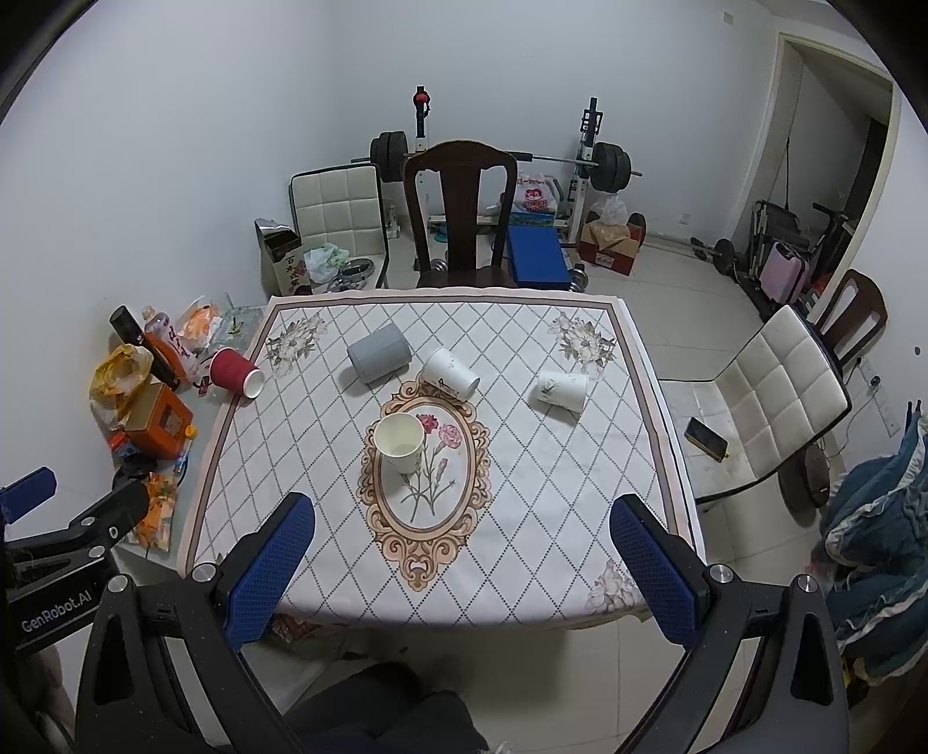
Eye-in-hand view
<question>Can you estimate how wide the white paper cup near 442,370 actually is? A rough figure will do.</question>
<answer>6 cm</answer>
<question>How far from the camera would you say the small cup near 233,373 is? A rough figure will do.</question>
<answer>61 cm</answer>
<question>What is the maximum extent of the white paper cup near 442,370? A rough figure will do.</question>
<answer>10 cm</answer>
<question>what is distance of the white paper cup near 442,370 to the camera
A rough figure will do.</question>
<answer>62 cm</answer>
